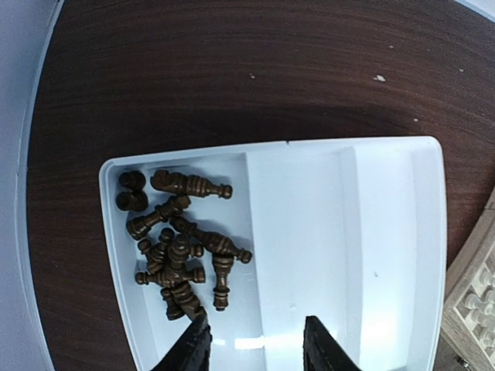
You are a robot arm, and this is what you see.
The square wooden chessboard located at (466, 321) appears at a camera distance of 19.8 cm.
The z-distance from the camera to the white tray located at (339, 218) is 21.3 cm.
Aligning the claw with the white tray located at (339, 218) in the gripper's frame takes 6.9 cm right and 2.1 cm down.
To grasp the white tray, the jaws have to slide right.
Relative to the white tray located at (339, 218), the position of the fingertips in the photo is lower.
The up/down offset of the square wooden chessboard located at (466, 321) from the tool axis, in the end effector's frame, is 12.5 cm down.
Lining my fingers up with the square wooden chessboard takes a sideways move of 23.4 cm right.
